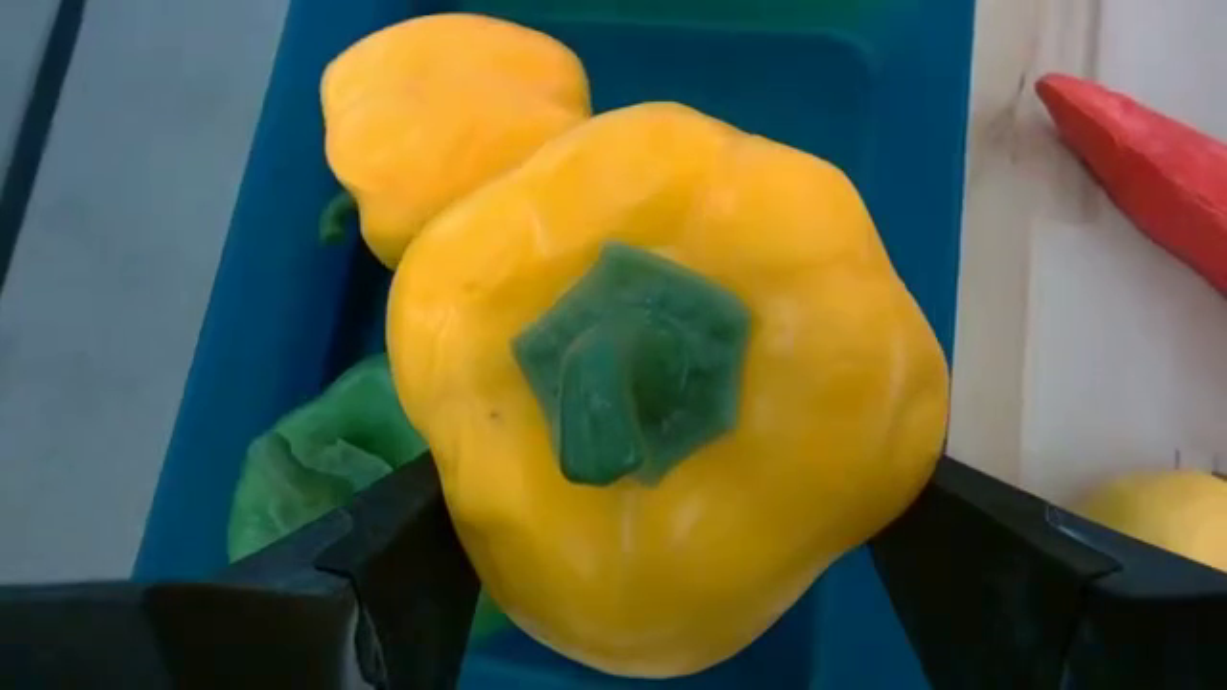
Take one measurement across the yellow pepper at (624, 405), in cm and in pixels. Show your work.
True size ≈ 6.1 cm
Edges: (446, 502), (891, 263)
Size in the image = √((891 - 446)² + (502 - 263)²) = 505 px
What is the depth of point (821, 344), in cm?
6.9
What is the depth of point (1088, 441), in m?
0.190
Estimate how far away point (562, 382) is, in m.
0.067
